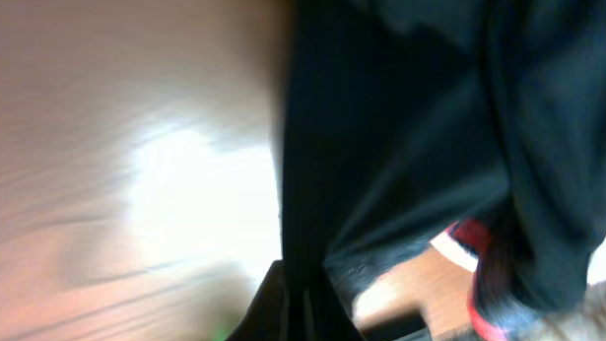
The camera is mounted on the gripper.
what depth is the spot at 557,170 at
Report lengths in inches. 7.5in.
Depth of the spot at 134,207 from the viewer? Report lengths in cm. 19.0cm.
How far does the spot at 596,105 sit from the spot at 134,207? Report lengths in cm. 27.5cm.
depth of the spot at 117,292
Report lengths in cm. 21.9cm.
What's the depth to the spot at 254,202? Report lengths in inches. 8.0in.
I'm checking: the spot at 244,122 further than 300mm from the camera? No.
